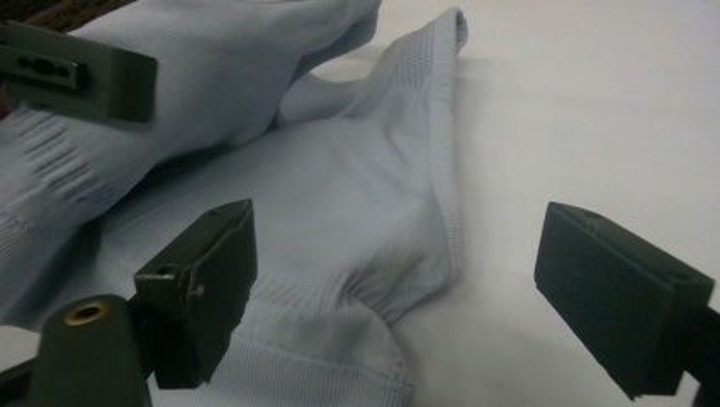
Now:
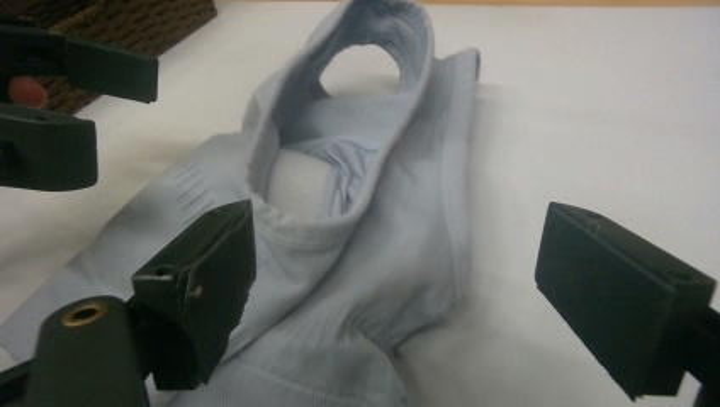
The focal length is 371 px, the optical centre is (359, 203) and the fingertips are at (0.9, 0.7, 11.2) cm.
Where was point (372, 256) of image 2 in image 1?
[367, 229]
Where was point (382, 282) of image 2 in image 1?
[378, 252]
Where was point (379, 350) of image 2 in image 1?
[377, 316]
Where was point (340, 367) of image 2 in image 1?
[339, 333]
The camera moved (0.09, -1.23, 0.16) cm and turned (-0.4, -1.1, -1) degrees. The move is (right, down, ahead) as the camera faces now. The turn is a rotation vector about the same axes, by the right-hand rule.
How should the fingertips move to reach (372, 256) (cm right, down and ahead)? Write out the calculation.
Same point in image 1: (367, 229)
Lens distortion: small
Without the rotation = (367, 229) rotated by (0.4, 1.1, 1) degrees = (374, 227)
Disparity in y = 227 - 256 = -29 px
Pixels from centre = 227 - 203 = 24 px
Depth = (focal length * move down - pixels from centre * move ahead) / disparity = (371 * (-1.23) - 24 * 0.16) / (-29) = (-456.33 - 3.84) / (-29) = -460.17 / (-29) = 15.9 cm
Right of the camera = (x - centre x) * depth / focal length = (372 - 359) * 15.9 / 371 = 0.6 cm
Down from the camera = (y - centre y) * depth / focal length = (256 - 203) * 15.9 / 371 = 2.3 cm
Offset = (right, down, depth) - fingertips = (0.6, 2.3, 15.9) - (0.9, 0.7, 11.2) = (-0.3, 1.6, 4.7) cm
Between the fingers? no
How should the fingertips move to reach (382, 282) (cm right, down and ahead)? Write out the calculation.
Same point in image 1: (378, 252)
Lens distortion: small
Without the rotation = (378, 252) rotated by (0.4, 1.1, 1) degrees = (384, 250)
Disparity in y = 250 - 282 = -32 px
Pixels from centre = 250 - 203 = 47 px
Depth = (focal length * move down - pixels from centre * move ahead) / disparity = (371 * (-1.23) - 47 * 0.16) / (-32) = (-456.33 - 7.52) / (-32) = -463.85 / (-32) = 14.5 cm
Right of the camera = (x - centre x) * depth / focal length = (382 - 359) * 14.5 / 371 = 0.9 cm
Down from the camera = (y - centre y) * depth / focal length = (282 - 203) * 14.5 / 371 = 3.1 cm
Offset = (right, down, depth) - fingertips = (0.9, 3.1, 14.5) - (0.9, 0.7, 11.2) = (0.0, 2.4, 3.3) cm
Between the fingers? no
